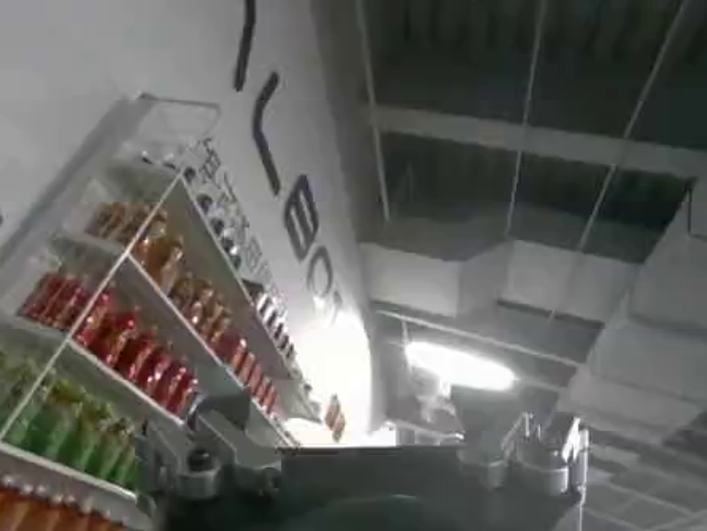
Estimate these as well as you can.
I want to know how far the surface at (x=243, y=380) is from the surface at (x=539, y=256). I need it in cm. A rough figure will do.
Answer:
301 cm
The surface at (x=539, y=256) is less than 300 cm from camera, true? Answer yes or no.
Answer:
no
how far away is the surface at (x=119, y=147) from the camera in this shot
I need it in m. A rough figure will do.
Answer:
1.79 m
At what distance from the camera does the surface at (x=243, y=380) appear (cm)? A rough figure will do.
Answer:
270 cm
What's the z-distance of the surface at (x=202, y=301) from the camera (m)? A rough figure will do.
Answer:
2.21 m
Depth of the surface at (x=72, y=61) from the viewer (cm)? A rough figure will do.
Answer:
162 cm
